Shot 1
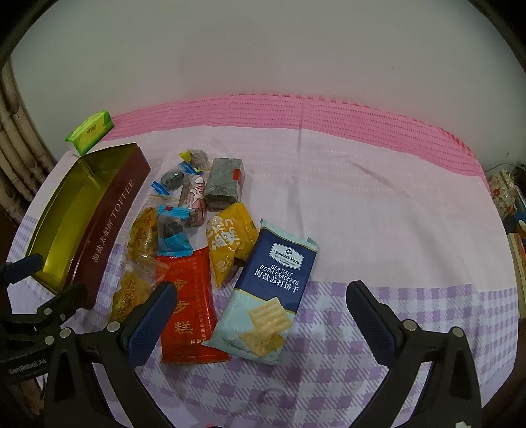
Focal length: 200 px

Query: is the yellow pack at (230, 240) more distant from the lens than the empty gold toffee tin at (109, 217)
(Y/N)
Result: N
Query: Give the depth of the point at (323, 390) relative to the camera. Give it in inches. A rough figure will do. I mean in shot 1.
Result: 5
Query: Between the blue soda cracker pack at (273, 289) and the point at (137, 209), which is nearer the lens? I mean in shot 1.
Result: blue soda cracker pack at (273, 289)
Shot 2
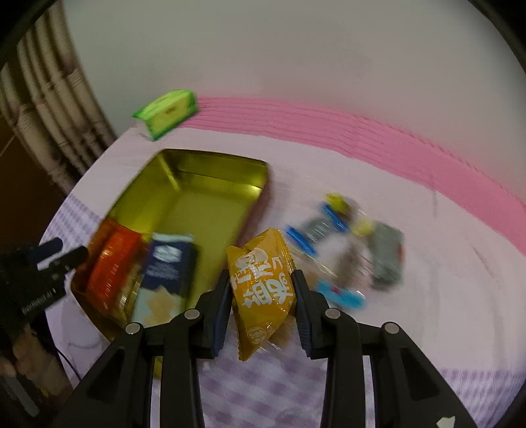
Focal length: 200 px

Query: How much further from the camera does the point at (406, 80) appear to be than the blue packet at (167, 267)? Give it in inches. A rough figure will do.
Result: 1
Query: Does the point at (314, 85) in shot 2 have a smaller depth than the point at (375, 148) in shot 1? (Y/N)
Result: N
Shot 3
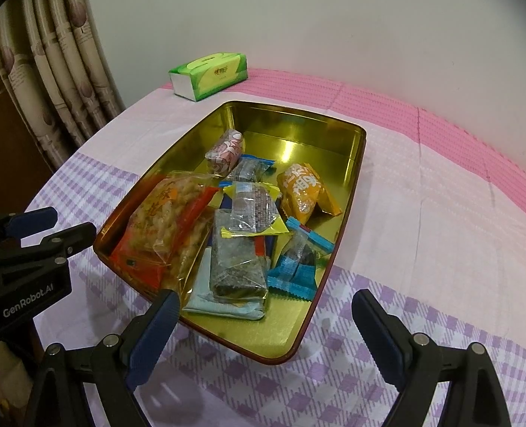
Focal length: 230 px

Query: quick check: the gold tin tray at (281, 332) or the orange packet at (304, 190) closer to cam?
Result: gold tin tray
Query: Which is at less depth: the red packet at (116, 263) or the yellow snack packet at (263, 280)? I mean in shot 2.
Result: yellow snack packet
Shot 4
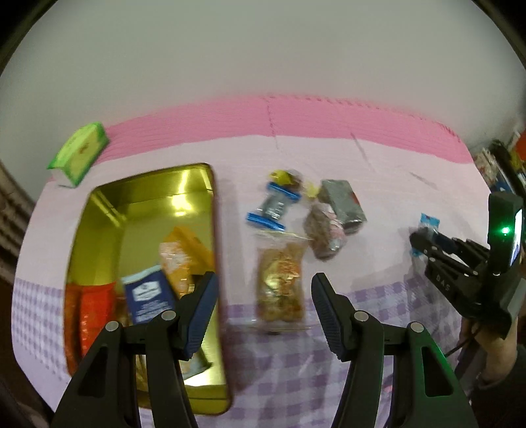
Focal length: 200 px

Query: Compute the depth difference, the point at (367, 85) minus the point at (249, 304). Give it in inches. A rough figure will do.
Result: 6
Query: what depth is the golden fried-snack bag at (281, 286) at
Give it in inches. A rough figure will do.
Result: 7
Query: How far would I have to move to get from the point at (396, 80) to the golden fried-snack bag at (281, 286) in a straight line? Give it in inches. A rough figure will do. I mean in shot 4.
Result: 20
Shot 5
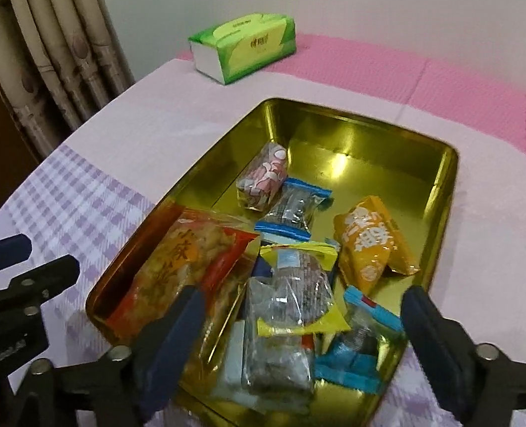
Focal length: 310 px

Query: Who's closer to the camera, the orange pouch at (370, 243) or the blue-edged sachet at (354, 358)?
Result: blue-edged sachet
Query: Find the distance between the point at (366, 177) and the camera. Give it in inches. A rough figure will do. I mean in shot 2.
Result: 10
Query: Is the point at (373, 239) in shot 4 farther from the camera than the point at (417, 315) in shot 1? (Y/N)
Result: Y
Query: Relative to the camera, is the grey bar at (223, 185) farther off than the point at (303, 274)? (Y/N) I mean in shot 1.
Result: Y
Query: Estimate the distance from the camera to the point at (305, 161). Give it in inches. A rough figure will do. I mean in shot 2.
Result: 11
